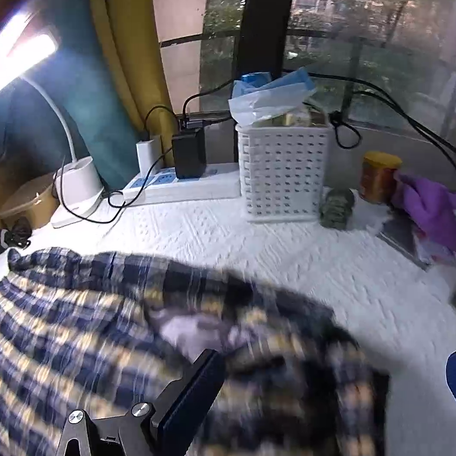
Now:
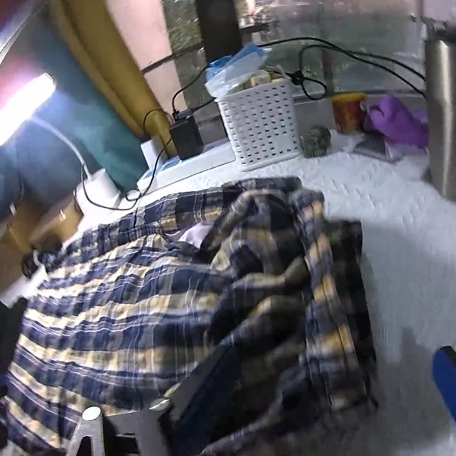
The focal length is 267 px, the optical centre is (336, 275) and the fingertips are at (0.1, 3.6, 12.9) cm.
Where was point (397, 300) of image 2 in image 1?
out of view
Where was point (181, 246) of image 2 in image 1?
[170, 348]
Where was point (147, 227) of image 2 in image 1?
[125, 287]
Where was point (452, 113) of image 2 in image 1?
out of view
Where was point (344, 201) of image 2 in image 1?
[365, 315]
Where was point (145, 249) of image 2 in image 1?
[121, 318]
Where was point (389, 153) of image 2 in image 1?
[418, 253]
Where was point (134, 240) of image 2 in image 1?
[108, 294]
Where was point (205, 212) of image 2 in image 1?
[202, 301]
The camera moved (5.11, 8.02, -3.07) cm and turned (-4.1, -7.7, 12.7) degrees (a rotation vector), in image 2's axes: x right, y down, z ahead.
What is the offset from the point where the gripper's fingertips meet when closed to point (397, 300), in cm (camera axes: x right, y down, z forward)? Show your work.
In image 1: out of view, so can't triangulate
Depth: about 17.0 cm
Right of the camera: about 4.0 cm
Down from the camera: about 1.7 cm
From the fingertips = (right, down, depth) - fingertips = (4.0, 1.7, 17.0) - (0.1, 3.6, 12.9) = (3.9, -1.9, 4.1) cm
Would closing now pinch that exact spot? no
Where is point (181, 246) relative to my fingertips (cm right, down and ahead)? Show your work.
In image 1: (170, 348)
Lens distortion: too large to triangulate
Depth: about 18.9 cm
Right of the camera: about -12.6 cm
Down from the camera: about -2.4 cm
From the fingertips = (right, down, depth) - fingertips = (-12.6, -2.4, 18.9) - (0.1, 3.6, 12.9) = (-12.7, -6.0, 6.0) cm
Would closing now pinch that exact spot? no
